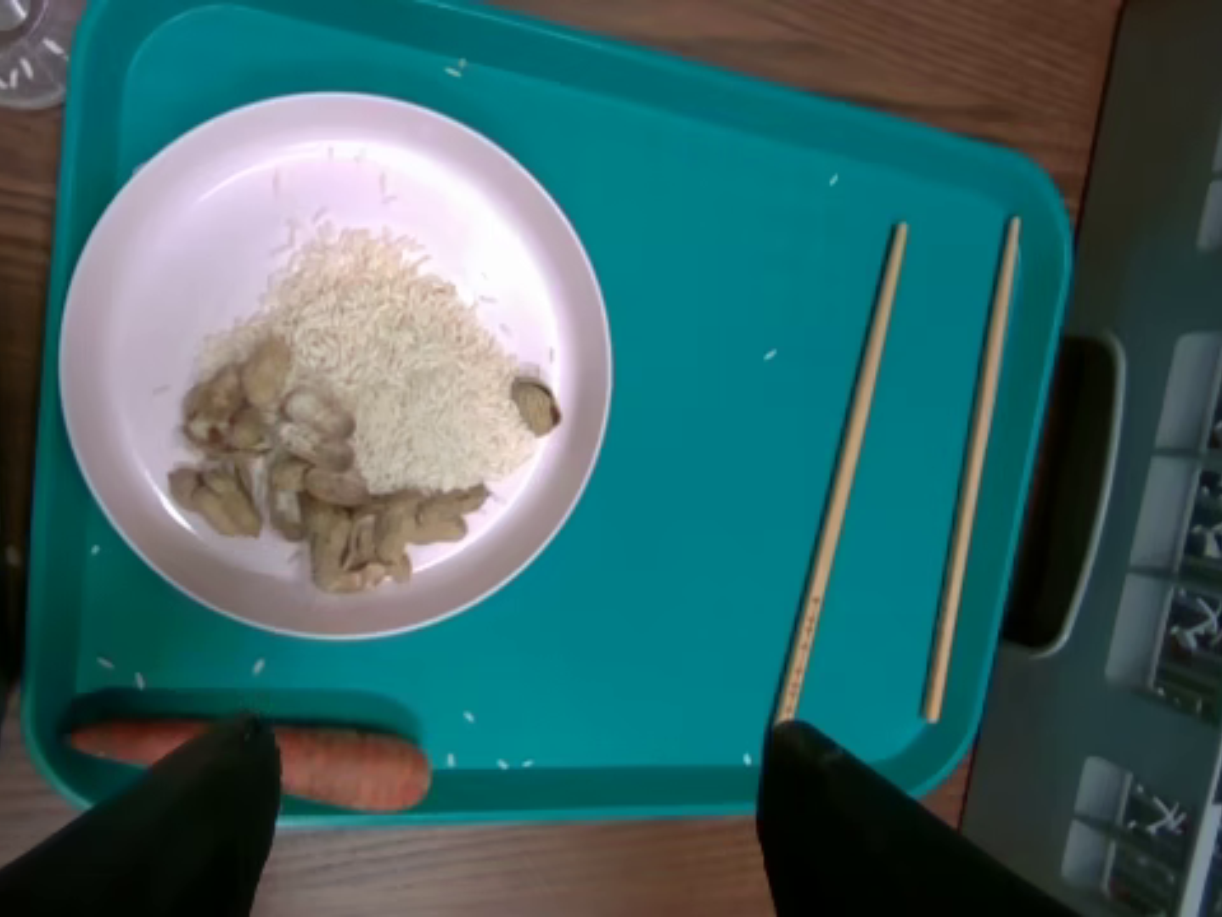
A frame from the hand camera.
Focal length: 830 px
**If every pixel's y were replaced by height minus y, which side would the carrot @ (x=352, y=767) land on, right or left?**
left

**Would the carrot get closer to the centre if the camera's view shifted left?**
yes

